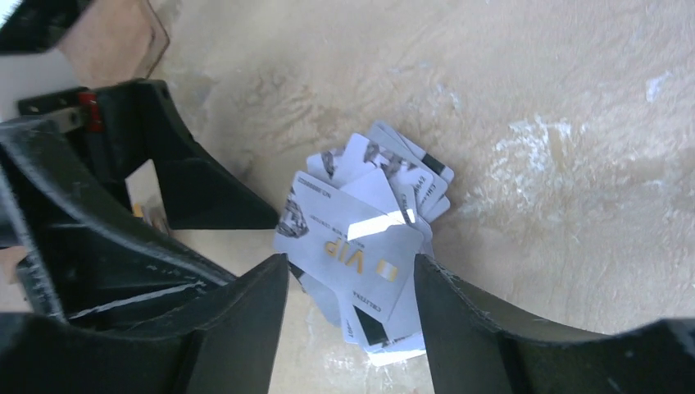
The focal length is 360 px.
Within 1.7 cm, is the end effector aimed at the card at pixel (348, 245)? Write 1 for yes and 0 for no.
0

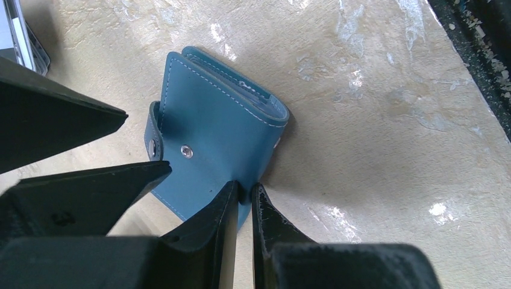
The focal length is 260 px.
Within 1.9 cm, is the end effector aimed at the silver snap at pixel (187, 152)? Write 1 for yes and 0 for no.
0

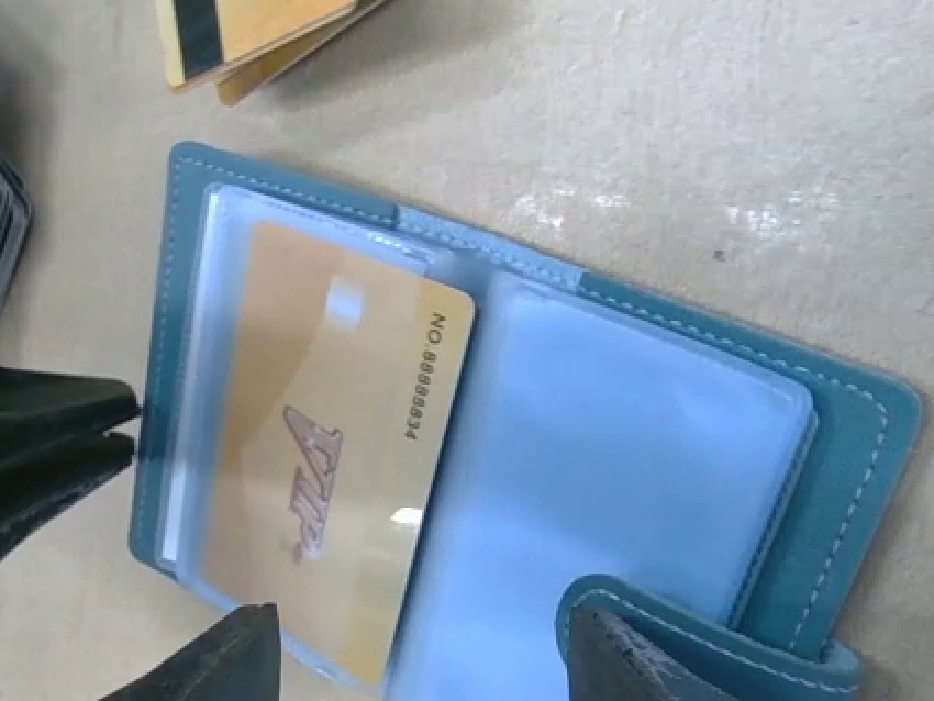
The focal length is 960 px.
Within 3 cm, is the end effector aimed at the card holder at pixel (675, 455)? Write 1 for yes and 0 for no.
0

